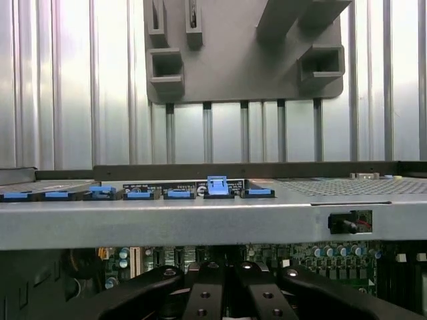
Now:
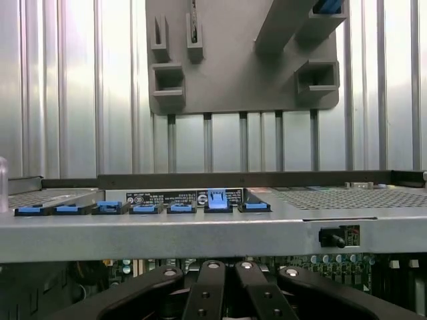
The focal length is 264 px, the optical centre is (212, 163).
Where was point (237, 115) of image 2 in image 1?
[237, 104]
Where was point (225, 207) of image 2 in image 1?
[226, 193]
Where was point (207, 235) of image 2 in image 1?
[207, 221]
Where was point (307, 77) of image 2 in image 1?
[311, 63]
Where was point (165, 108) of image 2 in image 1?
[163, 96]
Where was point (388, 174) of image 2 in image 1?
[394, 165]
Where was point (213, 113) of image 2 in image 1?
[213, 102]
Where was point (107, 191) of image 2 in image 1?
[103, 182]
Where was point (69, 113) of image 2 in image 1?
[64, 103]
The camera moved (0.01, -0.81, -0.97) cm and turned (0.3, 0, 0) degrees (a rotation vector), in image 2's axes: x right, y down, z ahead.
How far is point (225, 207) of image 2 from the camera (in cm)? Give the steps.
Same point in image 1: (226, 193)
Lens distortion: small
With the camera's turn undone = (226, 193) rotated by (-0.3, 0, 0) degrees = (226, 194)
Parallax in y = 194 - 207 = -13 px
Pixels from centre = 194 - 163 = 31 px
Depth = (focal length * move down - pixels from centre * move ahead) / parallax = (264 * (-0.81) - 31 * (-0.97)) / (-13) = (-213.84 - (-30.07)) / (-13) = -183.77 / (-13) = 14.1 cm
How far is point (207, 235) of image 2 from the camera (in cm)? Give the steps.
Same point in image 1: (207, 221)
Lens distortion: small
With the camera's turn undone = (207, 221) rotated by (-0.3, 0, 0) degrees = (207, 222)
Parallax in y = 222 - 235 = -13 px
Pixels from centre = 222 - 163 = 59 px
Depth = (focal length * move down - pixels from centre * move ahead) / parallax = (264 * (-0.81) - 59 * (-0.97)) / (-13) = (-213.84 - (-57.23)) / (-13) = -156.61 / (-13) = 12.0 cm
